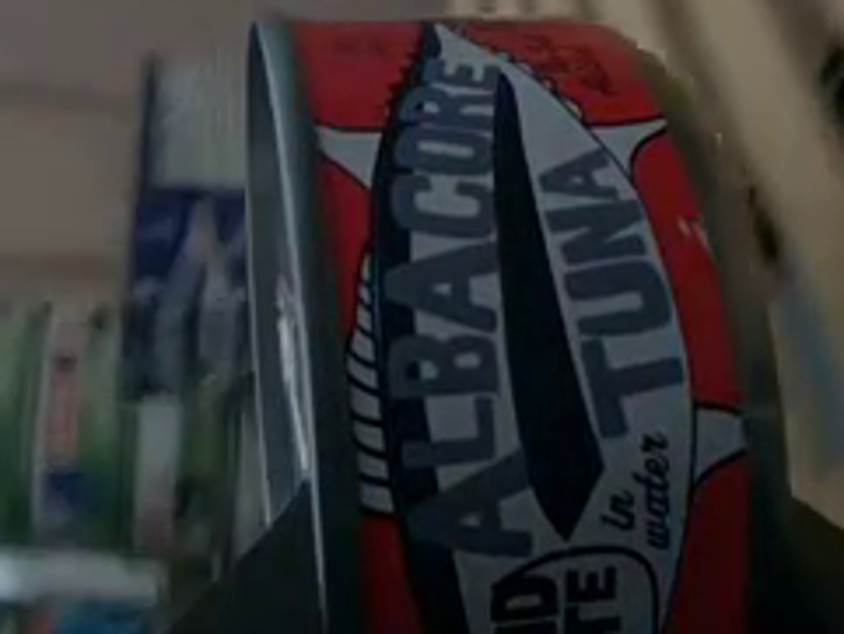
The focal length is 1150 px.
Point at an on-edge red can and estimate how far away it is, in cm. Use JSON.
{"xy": [520, 299], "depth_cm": 8.2}
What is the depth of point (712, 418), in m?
0.082
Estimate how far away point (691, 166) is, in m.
0.089
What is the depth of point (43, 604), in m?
0.323
